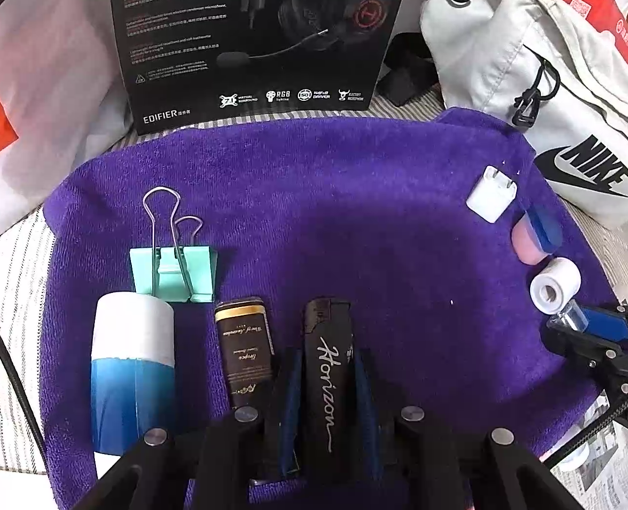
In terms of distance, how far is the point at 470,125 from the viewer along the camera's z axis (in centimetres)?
20.6

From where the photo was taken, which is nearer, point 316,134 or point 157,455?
point 157,455

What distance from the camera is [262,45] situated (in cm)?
17.7

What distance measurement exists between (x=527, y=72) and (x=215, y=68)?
238mm

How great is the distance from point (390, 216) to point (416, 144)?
0.062 m

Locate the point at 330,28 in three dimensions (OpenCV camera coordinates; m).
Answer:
(0.010, -0.171, 0.177)

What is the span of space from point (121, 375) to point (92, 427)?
2.5 centimetres

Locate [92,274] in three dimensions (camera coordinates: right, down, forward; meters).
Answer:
(-0.109, 0.007, 0.118)

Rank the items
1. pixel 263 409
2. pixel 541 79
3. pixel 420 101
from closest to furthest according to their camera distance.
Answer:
pixel 263 409 < pixel 541 79 < pixel 420 101

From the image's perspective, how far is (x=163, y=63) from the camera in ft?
0.532

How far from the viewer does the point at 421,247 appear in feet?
0.544

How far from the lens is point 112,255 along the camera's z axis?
0.131m

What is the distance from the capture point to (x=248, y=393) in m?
0.105

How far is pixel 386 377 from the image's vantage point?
4.85 inches

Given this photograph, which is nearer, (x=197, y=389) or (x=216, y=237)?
(x=197, y=389)

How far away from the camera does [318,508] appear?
8.8 centimetres

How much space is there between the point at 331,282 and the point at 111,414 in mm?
114

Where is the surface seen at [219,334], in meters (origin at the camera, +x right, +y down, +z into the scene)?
(-0.040, 0.033, 0.118)

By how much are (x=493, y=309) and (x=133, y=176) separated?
22.1cm

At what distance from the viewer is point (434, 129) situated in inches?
7.44

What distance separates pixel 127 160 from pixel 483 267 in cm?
22.2

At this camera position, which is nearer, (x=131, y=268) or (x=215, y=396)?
(x=215, y=396)

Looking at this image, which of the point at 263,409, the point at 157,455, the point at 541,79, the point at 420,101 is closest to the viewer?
the point at 157,455
